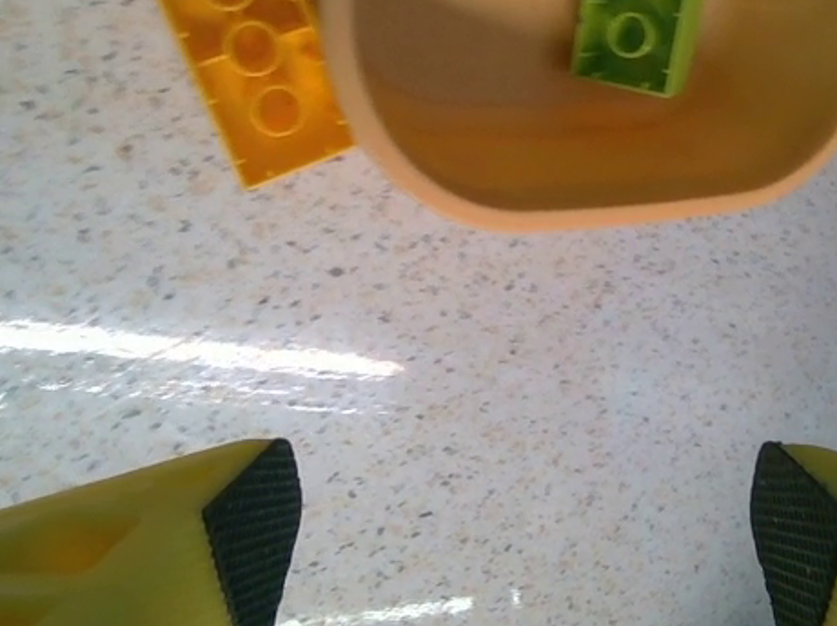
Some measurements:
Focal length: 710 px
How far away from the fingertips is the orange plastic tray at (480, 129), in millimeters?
137

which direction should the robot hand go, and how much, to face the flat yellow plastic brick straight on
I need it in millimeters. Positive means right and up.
[-65, +35]

